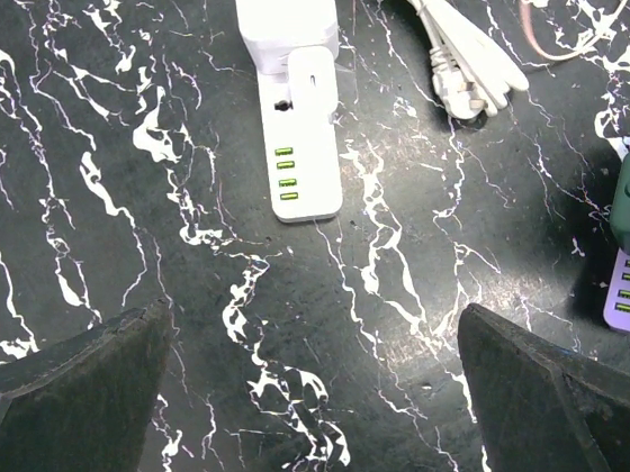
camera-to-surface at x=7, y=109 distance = 37.0 centimetres.
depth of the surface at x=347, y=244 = 36.6 centimetres.
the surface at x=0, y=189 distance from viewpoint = 36.7 centimetres.
